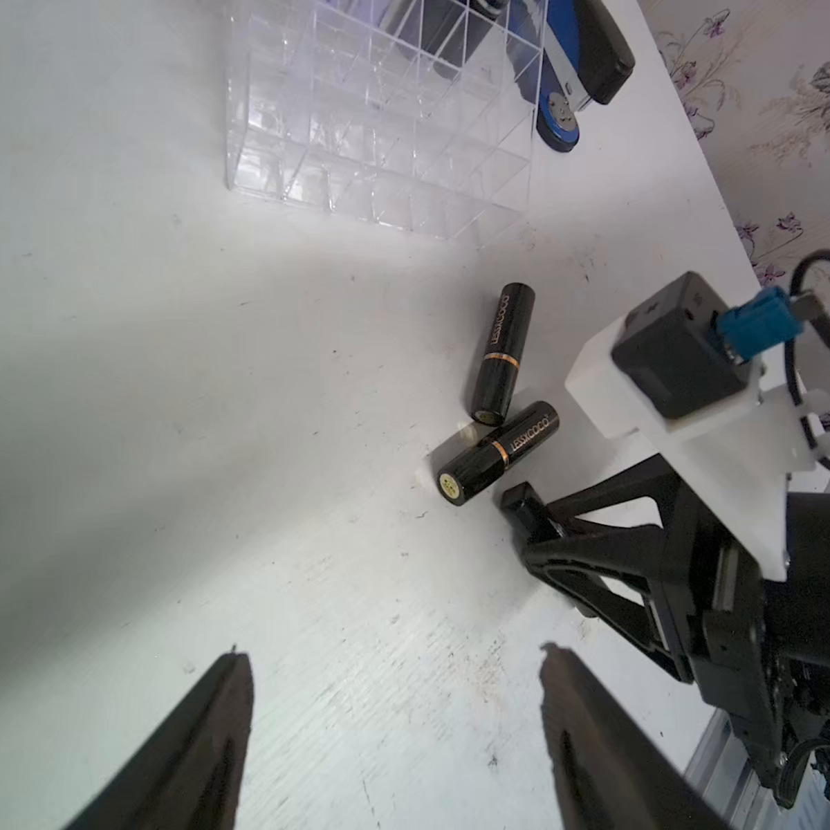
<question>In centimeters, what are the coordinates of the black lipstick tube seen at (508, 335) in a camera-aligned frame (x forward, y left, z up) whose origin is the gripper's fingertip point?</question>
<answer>(15.5, -5.8, 8.7)</answer>
